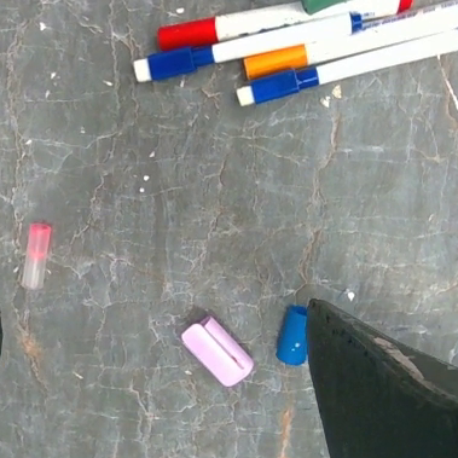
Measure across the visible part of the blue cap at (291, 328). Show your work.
Physical size ≈ 3.4 cm
Opposite edges: (291, 305), (291, 365)
Size in the image = 365 − 305 = 60 px
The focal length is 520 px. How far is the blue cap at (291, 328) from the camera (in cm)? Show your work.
Depth = focal length × physical size / size in the image = 520 × 3.4 / 60 = 29.5 cm
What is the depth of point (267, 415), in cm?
31.9
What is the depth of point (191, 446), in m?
0.335
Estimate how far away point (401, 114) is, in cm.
26.4
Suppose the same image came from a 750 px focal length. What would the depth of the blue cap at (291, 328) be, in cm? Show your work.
Depth = focal length × physical size / size in the image = 750 × 3.4 / 60 = 42.5 cm
